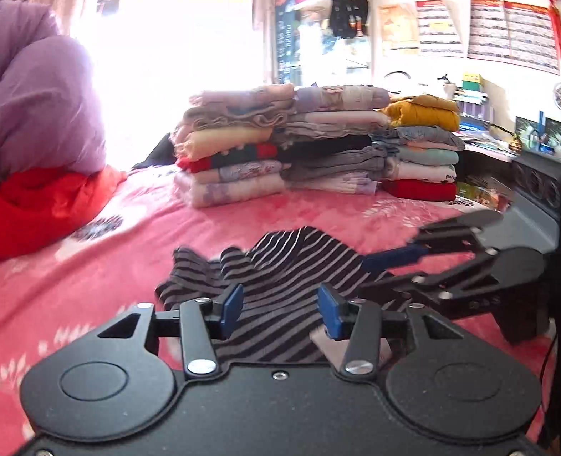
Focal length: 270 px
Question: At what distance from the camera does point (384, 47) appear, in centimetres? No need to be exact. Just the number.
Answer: 156

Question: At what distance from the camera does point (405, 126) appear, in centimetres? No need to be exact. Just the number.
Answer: 52

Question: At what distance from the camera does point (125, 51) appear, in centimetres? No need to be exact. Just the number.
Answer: 156

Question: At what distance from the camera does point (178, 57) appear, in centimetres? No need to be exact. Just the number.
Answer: 181

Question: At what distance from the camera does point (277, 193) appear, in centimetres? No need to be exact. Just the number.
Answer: 57

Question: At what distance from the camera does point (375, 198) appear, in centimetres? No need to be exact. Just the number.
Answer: 56

